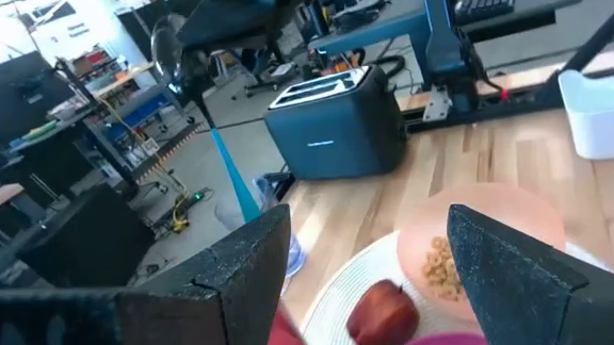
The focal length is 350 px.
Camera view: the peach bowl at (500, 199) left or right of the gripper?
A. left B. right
B. right
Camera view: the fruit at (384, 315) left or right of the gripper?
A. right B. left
A. right
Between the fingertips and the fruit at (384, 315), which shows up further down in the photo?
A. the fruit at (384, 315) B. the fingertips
A. the fruit at (384, 315)
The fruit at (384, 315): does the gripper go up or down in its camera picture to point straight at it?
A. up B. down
B. down
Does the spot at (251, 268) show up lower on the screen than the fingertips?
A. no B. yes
B. yes
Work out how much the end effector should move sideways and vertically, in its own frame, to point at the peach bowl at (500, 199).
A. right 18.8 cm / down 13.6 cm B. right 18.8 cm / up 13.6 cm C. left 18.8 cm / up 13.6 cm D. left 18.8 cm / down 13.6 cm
A. right 18.8 cm / down 13.6 cm
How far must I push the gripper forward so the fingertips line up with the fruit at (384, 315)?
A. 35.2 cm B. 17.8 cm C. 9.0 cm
B. 17.8 cm
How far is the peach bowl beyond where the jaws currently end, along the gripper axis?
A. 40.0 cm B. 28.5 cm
B. 28.5 cm
